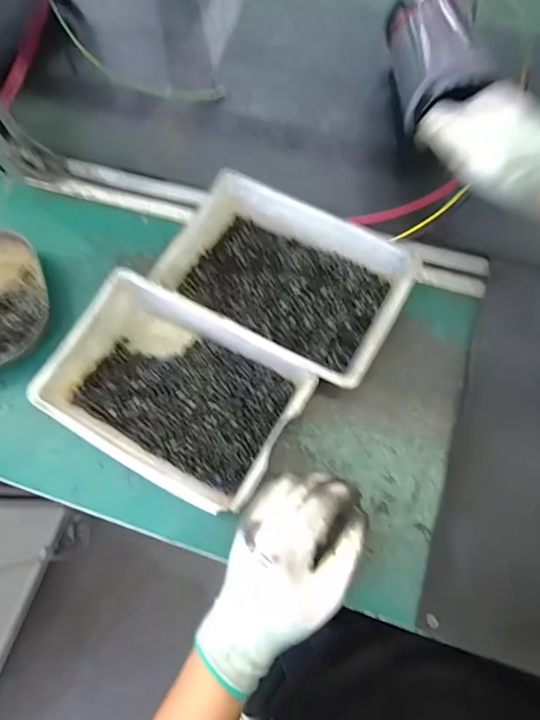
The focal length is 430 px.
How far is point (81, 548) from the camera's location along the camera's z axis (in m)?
1.003

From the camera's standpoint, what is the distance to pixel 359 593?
1.146 ft

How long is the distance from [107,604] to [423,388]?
1.012m

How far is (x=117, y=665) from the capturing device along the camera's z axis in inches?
40.94

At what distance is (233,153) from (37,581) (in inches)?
37.93

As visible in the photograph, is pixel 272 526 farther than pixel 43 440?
No

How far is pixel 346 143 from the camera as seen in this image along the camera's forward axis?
1.589ft

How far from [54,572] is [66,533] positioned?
0.298 ft

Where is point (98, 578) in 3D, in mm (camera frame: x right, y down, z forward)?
(-411, 525, 1025)

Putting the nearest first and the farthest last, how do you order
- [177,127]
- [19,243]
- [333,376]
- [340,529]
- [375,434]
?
1. [340,529]
2. [333,376]
3. [375,434]
4. [19,243]
5. [177,127]

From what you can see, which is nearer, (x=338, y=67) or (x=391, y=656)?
(x=391, y=656)

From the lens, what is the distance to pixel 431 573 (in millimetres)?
351

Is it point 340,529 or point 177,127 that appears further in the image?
point 177,127

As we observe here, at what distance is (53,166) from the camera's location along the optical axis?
1.585ft

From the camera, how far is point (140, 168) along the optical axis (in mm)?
491

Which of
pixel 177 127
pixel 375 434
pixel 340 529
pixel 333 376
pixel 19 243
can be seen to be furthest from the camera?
pixel 177 127

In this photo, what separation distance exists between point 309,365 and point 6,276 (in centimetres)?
34.4

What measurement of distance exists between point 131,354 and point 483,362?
33.1 centimetres

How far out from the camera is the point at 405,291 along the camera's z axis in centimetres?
36.8

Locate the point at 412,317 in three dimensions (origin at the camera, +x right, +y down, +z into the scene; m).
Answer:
(0.139, -0.041, 0.421)

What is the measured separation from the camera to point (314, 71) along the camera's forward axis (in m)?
0.533

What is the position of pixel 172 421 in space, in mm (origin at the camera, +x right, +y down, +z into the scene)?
(-86, 55, 379)

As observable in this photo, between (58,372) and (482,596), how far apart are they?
0.392m
